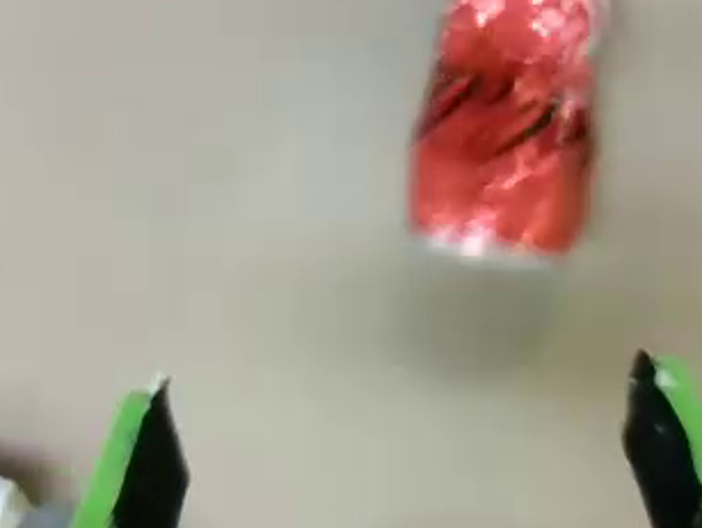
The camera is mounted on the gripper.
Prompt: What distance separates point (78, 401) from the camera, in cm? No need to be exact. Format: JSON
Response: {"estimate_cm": 33}

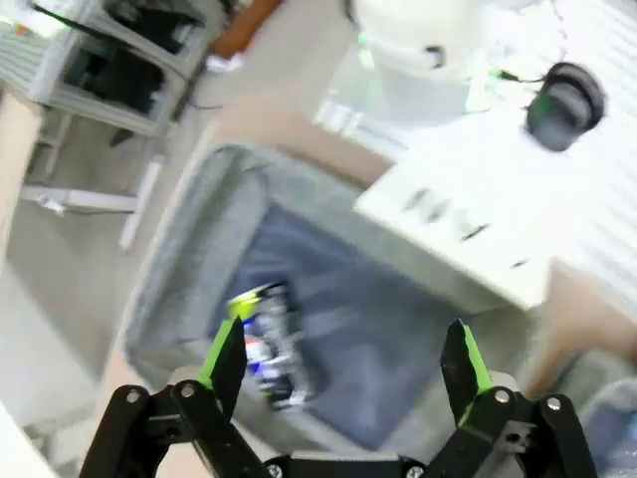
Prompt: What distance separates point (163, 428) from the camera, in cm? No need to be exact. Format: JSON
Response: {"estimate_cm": 9}

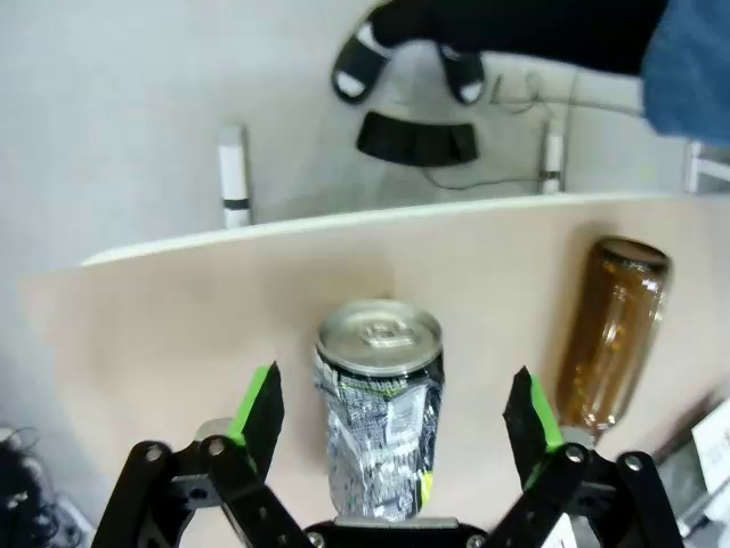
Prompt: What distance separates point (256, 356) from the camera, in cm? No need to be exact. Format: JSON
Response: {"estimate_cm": 18}

